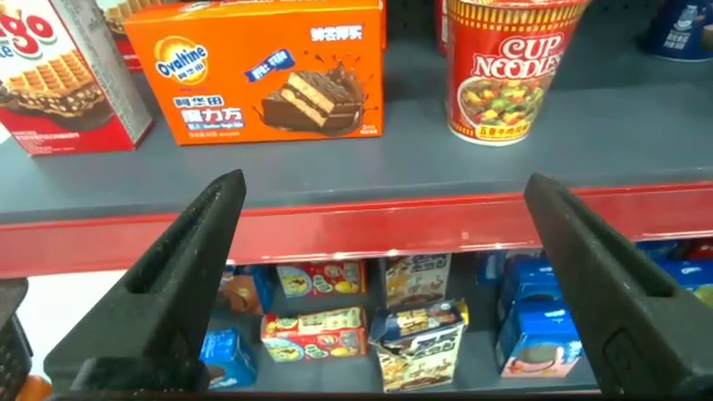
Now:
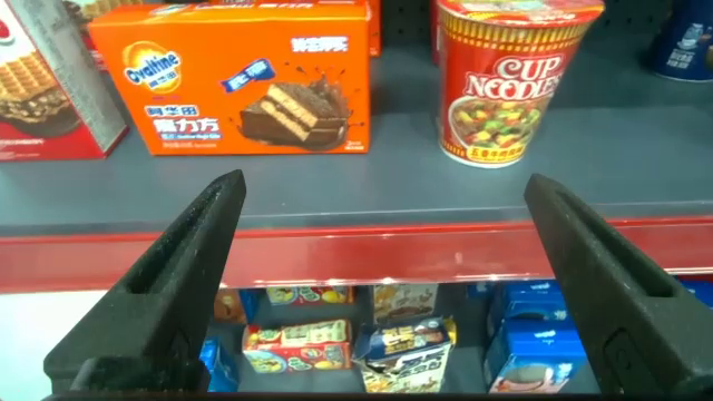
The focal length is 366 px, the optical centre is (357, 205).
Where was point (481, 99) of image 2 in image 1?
[488, 79]
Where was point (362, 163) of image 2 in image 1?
[376, 146]
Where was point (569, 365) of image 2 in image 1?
[579, 343]
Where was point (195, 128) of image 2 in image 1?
[220, 117]
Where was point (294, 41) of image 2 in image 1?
[313, 31]
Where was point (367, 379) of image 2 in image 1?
[383, 361]
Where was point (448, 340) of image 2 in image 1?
[461, 320]
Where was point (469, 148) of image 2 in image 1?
[478, 127]
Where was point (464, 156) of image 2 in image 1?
[472, 135]
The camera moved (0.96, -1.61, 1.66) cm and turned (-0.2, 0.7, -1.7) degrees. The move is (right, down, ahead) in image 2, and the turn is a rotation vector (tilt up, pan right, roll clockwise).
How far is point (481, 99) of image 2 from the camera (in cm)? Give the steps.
Match in image 1: (488, 79)
Lens distortion: small
Corrected for the turn = (488, 79) rotated by (0.2, -0.7, 1.7) degrees = (487, 82)
Parallax in y = 82 − 99 = -17 px
Pixels from centre = 82 − 205 = -123 px
Depth = (focal length × move down − pixels from centre × move ahead) ÷ parallax = (366 × (-1.61) − (-123) × 1.66) ÷ (-17) = (-589.26 − (-204.18)) ÷ (-17) = -385.08 ÷ (-17) = 22.7 cm
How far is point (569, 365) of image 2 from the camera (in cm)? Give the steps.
Match in image 1: (579, 343)
Lens distortion: small
Corrected for the turn = (579, 343) rotated by (0.2, -0.7, 1.7) degrees = (569, 347)
Parallax in y = 347 − 365 = -18 px
Pixels from centre = 347 − 205 = 142 px
Depth = (focal length × move down − pixels from centre × move ahead) ÷ parallax = (366 × (-1.61) − 142 × 1.66) ÷ (-18) = (-589.26 − 235.72) ÷ (-18) = -824.98 ÷ (-18) = 45.8 cm
